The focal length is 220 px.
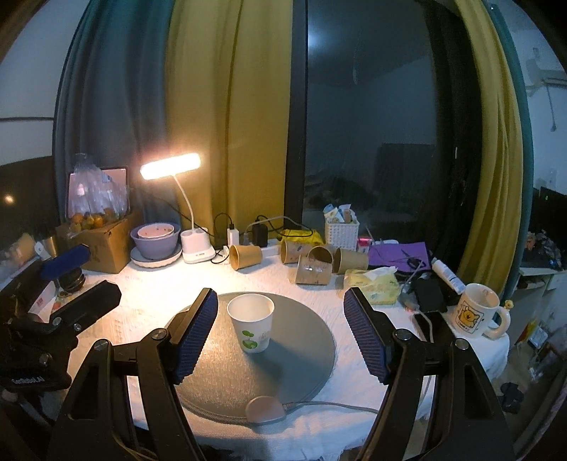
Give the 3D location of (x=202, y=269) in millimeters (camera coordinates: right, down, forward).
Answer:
(-226, 107, 588)

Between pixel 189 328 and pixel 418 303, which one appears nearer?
pixel 189 328

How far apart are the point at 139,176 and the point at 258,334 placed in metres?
0.654

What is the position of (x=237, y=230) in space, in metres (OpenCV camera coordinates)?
(-0.134, -0.004, 0.660)

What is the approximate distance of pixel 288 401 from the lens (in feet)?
0.768

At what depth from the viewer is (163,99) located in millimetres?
473

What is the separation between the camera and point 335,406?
22.2cm

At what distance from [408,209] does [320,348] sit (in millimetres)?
880

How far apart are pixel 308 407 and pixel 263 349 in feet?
0.426

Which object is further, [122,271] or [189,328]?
[122,271]

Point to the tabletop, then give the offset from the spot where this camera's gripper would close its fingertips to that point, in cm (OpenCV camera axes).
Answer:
(148,283), offset (-34.8, 9.9, 35.4)

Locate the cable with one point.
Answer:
[349,406]

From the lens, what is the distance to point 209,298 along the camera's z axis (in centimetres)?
10.4

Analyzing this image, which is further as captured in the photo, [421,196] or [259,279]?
[421,196]

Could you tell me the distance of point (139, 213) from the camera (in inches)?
25.24

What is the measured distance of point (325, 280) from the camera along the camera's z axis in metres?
0.509

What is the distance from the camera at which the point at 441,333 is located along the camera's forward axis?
305 mm

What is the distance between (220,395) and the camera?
0.234 metres

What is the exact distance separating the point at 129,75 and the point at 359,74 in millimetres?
855
